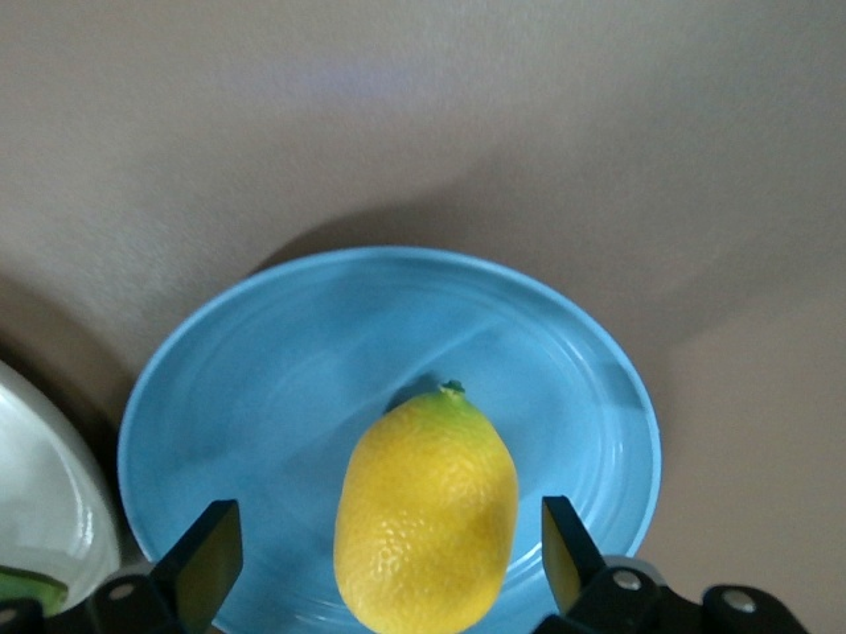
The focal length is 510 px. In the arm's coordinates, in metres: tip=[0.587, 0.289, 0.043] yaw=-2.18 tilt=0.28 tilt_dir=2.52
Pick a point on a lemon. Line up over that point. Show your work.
Lemon: at (427, 515)
Spot straight below the gripper: (392, 505)
Offset right in the picture ≈ 0.011 m
Offset up in the picture ≈ -0.001 m
Picture right, in the arm's axes = (cos(yaw), sin(yaw)) = (cos(-2.18), sin(-2.18)) = (-0.572, -0.820)
Picture up, in the arm's axes = (-sin(yaw), cos(yaw)) = (0.820, -0.572)
Move = offset right × picture right + offset up × picture up = 0.011 × (-0.572, -0.820) + (-0.001) × (0.820, -0.572) = (-0.007, -0.008) m
Target = tip + move = (0.587, 0.289) + (-0.007, -0.008) = (0.580, 0.281) m
Distance to move = √((-0.007)² + (-0.008)²) = 0.011 m
Lined up before the move (within 0.02 m)? 0.011 < 0.02, so yes
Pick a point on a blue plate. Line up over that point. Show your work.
Blue plate: at (276, 382)
Spot straight below the gripper: (392, 505)
Offset right in the picture ≈ -0.046 m
Offset up in the picture ≈ 0.020 m
Picture right, in the arm's axes = (cos(yaw), sin(yaw)) = (cos(-2.18), sin(-2.18)) = (-0.572, -0.820)
Picture up, in the arm's axes = (-sin(yaw), cos(yaw)) = (0.820, -0.572)
Move = offset right × picture right + offset up × picture up = -0.046 × (-0.572, -0.820) + 0.020 × (0.820, -0.572) = (0.043, 0.026) m
Target = tip + move = (0.587, 0.289) + (0.043, 0.026) = (0.630, 0.315) m
Distance to move = √(0.043² + 0.026²) = 0.050 m
Lined up before the move (within 0.02 m)? 0.050 ≥ 0.02, so no
